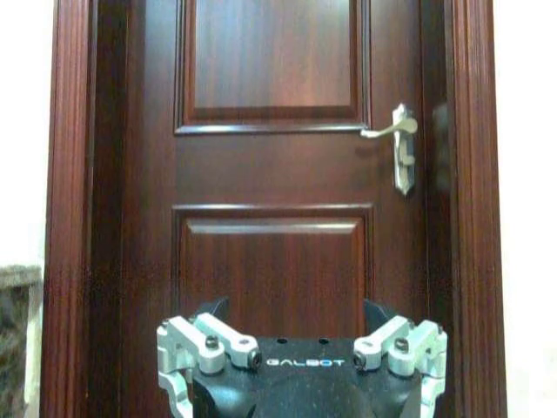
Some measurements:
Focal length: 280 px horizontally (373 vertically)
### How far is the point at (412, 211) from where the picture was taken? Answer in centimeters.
The depth of the point at (412, 211) is 61.5 cm.

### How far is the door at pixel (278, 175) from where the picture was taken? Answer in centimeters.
The depth of the door at pixel (278, 175) is 63.1 cm.

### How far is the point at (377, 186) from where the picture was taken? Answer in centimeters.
The depth of the point at (377, 186) is 62.1 cm.

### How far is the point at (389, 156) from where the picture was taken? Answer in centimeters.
The depth of the point at (389, 156) is 62.3 cm.

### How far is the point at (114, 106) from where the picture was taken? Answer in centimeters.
The depth of the point at (114, 106) is 60.6 cm.

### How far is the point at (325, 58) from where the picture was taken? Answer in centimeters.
The depth of the point at (325, 58) is 64.0 cm.

